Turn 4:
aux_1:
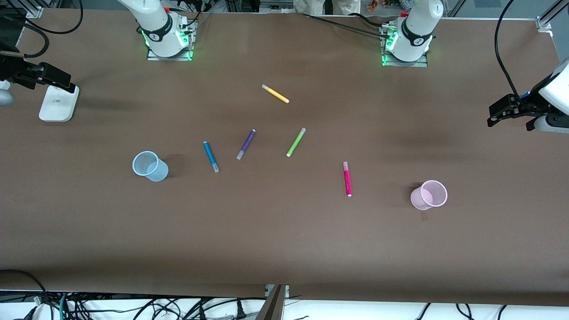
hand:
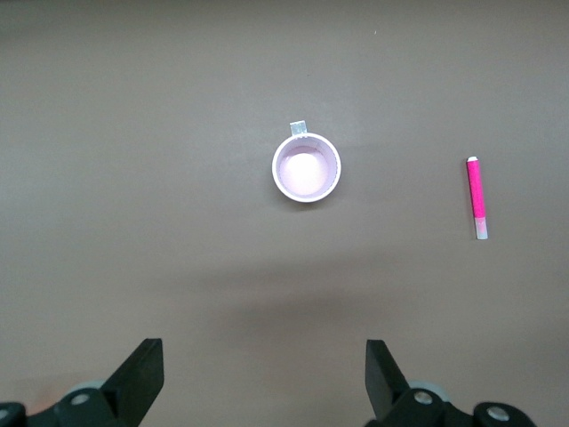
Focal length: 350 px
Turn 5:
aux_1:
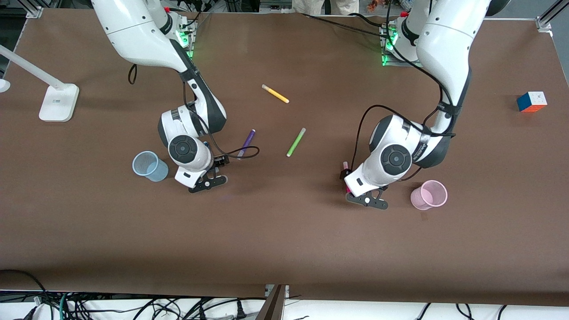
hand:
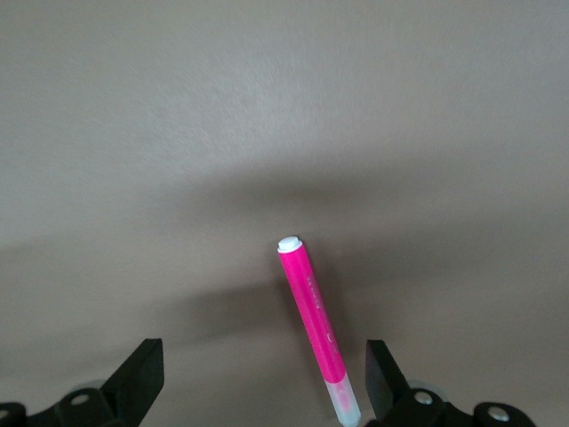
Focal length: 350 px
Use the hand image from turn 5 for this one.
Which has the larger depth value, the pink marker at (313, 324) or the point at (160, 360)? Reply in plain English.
For the pink marker at (313, 324) versus the point at (160, 360), the deeper object is the pink marker at (313, 324).

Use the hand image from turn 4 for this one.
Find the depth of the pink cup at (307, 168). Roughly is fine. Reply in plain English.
Relative to the camera, the pink cup at (307, 168) sits at a depth of 53 cm.

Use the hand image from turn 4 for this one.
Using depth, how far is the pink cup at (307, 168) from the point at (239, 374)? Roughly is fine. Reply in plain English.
The distance of the pink cup at (307, 168) from the point at (239, 374) is about 37 cm.

